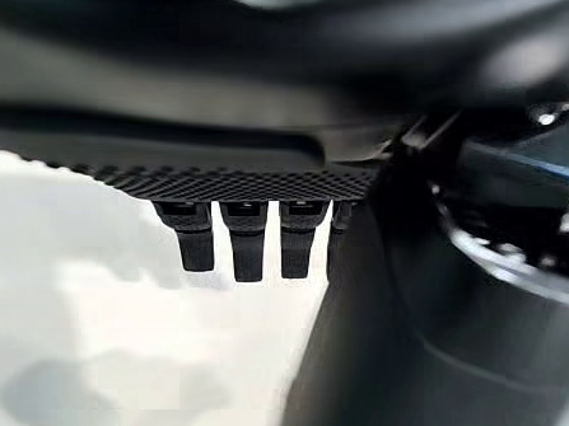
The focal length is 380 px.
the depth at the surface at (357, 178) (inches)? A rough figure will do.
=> About 3 inches.
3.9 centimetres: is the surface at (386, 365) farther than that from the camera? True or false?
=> True.
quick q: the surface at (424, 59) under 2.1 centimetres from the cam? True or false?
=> False.
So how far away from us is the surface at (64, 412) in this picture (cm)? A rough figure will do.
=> About 20 centimetres.
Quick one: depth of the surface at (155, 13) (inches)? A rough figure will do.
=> About 2 inches.
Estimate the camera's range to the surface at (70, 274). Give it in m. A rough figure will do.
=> About 0.21 metres.
